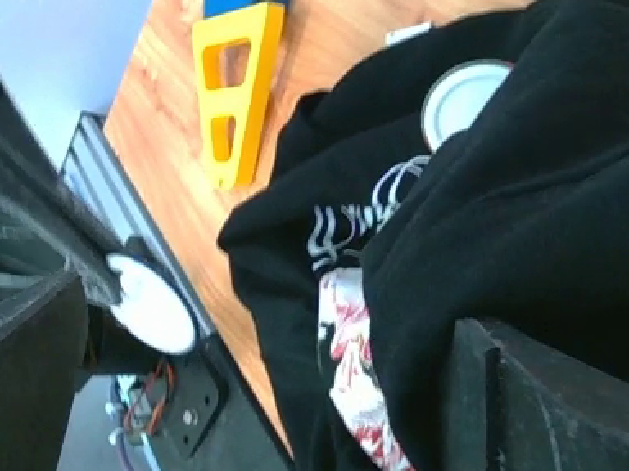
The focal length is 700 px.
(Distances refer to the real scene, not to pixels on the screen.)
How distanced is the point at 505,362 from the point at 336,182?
26.1 cm

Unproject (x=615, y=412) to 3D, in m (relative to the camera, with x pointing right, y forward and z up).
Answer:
(0.032, 0.078, -0.019)

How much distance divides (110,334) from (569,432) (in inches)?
18.58

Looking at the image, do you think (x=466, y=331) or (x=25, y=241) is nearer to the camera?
(x=466, y=331)

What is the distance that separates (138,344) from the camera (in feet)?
1.731

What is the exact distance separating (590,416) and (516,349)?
0.026 metres

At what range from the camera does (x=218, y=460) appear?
1.606ft

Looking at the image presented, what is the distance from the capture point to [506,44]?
0.309 m

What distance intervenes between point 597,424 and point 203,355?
0.460 meters

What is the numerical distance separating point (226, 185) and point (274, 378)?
0.150 m

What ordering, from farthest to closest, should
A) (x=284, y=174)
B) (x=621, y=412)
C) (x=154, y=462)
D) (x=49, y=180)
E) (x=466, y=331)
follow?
1. (x=154, y=462)
2. (x=284, y=174)
3. (x=49, y=180)
4. (x=466, y=331)
5. (x=621, y=412)

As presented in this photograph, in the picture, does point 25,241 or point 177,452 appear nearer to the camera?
point 25,241

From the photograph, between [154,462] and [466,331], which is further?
[154,462]

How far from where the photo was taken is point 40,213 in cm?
22.1

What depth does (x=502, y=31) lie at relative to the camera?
314mm

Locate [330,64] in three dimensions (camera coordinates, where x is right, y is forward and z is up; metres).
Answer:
(0.010, 0.448, 0.110)

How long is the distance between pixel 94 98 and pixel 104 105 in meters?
0.017

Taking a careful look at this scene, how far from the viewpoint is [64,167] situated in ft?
2.542

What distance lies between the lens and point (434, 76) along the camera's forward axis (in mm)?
331

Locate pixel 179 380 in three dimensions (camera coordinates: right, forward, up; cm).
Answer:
(-10.3, 53.4, -11.0)

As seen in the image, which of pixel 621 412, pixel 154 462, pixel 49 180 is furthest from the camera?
pixel 154 462

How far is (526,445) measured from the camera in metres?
0.086

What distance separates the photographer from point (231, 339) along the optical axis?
1.637ft
